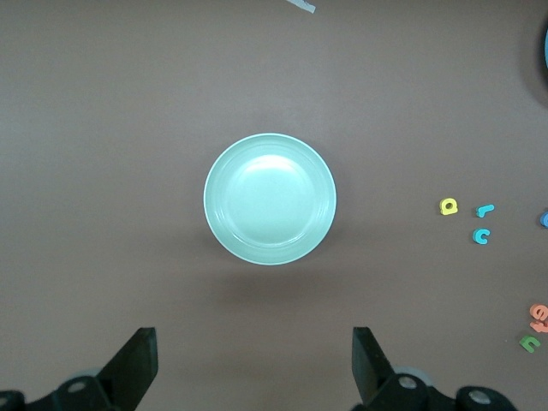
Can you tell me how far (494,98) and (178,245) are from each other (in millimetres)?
540

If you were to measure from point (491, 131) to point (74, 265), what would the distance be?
2.273 feet

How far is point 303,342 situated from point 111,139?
0.445m

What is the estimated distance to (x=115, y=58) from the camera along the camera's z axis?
0.493 m

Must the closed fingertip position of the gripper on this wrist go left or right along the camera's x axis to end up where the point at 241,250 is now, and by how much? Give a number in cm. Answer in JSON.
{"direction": "left", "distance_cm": 4.5}

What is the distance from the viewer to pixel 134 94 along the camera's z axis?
50.0 centimetres

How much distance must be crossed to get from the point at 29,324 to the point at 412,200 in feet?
2.149

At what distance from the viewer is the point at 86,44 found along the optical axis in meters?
0.491

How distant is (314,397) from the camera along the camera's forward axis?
56.1 cm

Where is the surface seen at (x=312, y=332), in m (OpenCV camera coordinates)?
(0.058, 0.204, 0.547)

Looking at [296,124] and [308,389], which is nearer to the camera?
[296,124]

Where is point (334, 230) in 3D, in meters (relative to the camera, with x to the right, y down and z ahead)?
(0.091, 0.034, 0.527)

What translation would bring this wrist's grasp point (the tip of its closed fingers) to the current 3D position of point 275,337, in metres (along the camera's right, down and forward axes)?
(0.008, 0.150, 0.383)

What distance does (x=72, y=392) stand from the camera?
100 millimetres

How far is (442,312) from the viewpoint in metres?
0.544

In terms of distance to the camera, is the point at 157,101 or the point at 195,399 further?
the point at 195,399

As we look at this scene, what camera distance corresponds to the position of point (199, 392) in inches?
22.00

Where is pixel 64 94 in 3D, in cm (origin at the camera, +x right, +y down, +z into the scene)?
(-32.2, -17.4, 49.9)

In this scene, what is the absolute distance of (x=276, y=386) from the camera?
558 mm

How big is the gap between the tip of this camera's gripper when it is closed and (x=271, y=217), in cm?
35.8

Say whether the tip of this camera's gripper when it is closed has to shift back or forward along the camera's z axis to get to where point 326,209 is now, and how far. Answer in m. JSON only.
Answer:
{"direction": "forward", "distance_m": 0.339}

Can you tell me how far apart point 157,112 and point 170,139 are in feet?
0.144

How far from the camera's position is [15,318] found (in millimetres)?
542

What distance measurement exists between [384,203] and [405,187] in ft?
0.133
